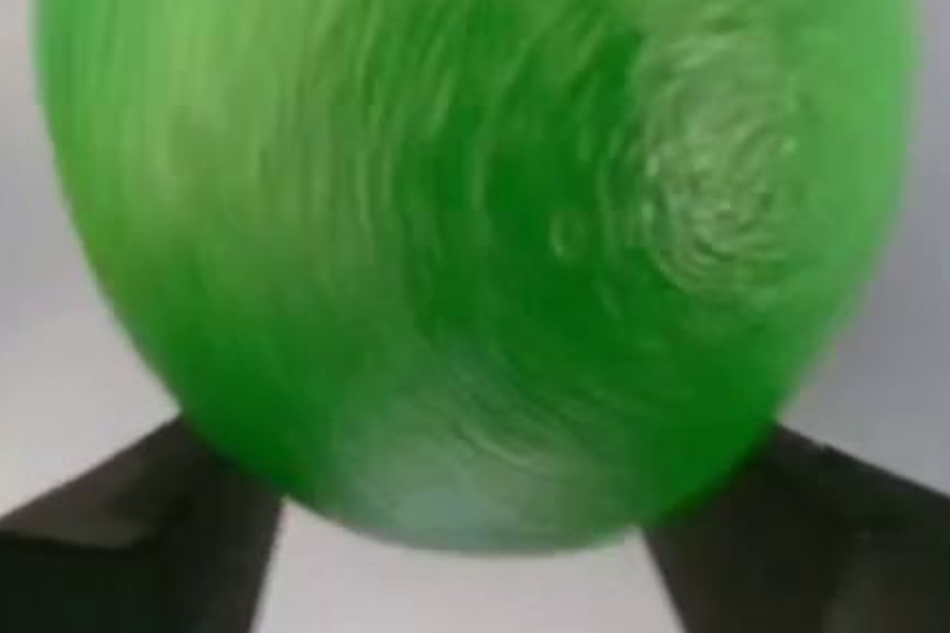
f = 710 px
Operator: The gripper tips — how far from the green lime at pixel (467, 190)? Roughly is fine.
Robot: I'd put it at 6 centimetres.
